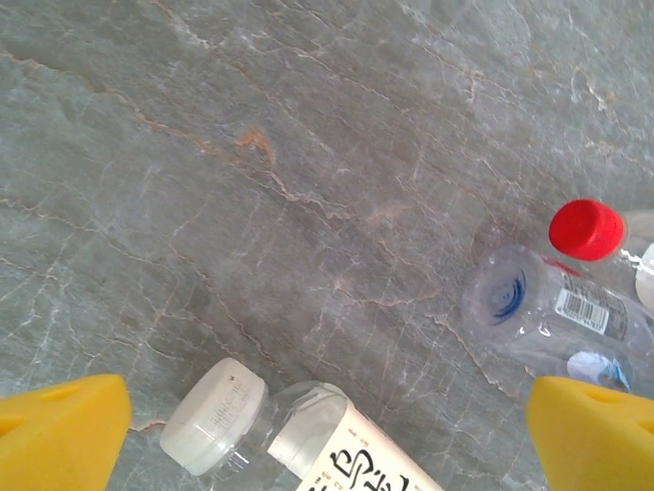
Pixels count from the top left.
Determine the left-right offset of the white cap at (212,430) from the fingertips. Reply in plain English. Best guess: 39 millimetres left.
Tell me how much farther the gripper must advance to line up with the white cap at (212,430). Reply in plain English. Still 26 millimetres.
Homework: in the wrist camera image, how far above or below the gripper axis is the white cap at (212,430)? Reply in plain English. Roughly 44 millimetres down.
